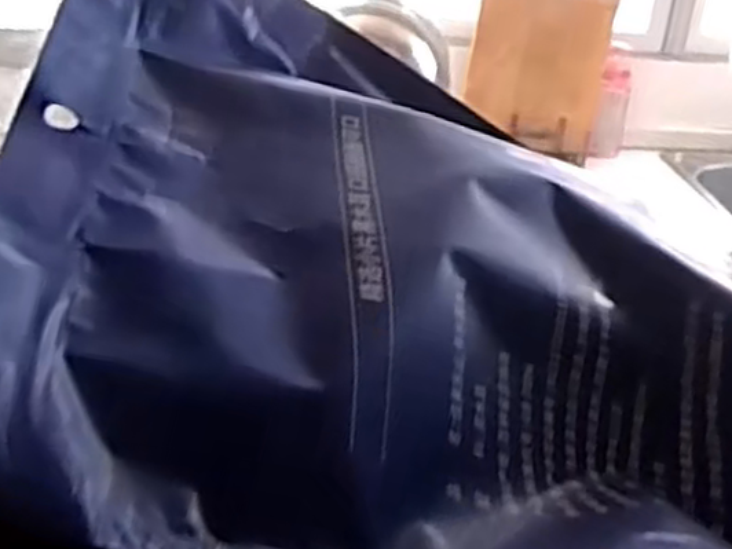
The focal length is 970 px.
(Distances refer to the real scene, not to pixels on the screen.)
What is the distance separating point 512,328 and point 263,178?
78 mm

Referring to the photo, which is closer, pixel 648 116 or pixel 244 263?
pixel 244 263

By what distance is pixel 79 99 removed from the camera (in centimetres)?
25.7

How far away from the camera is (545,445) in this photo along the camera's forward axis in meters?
0.26

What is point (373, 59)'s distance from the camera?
361 millimetres

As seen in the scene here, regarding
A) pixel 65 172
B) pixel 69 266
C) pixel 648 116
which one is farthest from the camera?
pixel 648 116

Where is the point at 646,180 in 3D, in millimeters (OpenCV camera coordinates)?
(637, -213, 2154)

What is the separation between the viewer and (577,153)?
2.11 metres

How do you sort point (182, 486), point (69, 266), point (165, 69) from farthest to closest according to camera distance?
point (165, 69), point (69, 266), point (182, 486)

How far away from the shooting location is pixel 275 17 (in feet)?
1.11

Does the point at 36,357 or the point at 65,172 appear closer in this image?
the point at 36,357

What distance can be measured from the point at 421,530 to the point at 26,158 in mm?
122

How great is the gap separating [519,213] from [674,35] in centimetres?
205.7

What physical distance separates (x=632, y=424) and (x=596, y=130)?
204.1cm

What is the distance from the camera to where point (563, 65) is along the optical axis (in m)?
1.99

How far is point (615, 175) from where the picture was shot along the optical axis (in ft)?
6.98

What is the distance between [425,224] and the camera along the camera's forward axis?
26.1 centimetres

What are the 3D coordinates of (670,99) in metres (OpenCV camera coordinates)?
(0.708, -0.406, 2.201)

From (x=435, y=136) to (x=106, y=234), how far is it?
0.374ft

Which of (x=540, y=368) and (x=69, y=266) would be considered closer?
(x=69, y=266)

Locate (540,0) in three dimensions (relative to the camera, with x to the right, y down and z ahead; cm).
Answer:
(34.5, -53.8, 189.9)

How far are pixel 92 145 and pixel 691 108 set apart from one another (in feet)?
7.00

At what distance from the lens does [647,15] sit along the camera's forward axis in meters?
2.17
